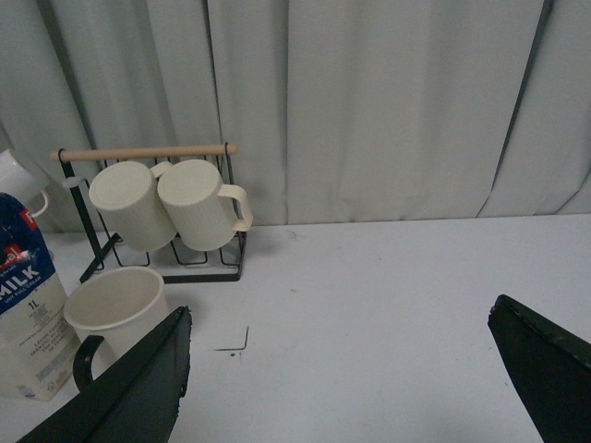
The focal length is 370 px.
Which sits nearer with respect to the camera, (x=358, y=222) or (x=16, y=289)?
(x=16, y=289)

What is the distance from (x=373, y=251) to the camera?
22.77 inches

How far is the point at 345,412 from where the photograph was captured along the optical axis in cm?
35.0

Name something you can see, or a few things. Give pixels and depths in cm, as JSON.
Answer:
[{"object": "rack", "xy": [148, 153], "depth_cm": 48.3}]

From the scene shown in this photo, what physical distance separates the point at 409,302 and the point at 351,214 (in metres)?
0.20

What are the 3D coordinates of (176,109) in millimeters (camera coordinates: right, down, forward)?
(-162, -159, 500)

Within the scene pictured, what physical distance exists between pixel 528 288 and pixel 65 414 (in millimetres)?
561

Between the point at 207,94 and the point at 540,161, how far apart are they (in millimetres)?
516

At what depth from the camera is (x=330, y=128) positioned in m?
0.53

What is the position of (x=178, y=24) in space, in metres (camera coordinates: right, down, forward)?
(-0.141, -0.242, 0.438)

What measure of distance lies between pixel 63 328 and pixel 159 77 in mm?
329

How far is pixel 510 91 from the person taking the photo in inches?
19.85

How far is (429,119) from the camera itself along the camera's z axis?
0.53 metres

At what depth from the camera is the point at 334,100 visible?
505 millimetres

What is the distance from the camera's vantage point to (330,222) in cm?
64.8

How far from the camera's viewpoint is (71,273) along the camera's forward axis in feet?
1.80

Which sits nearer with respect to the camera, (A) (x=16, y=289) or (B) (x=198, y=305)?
(A) (x=16, y=289)

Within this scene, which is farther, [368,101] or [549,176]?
[549,176]
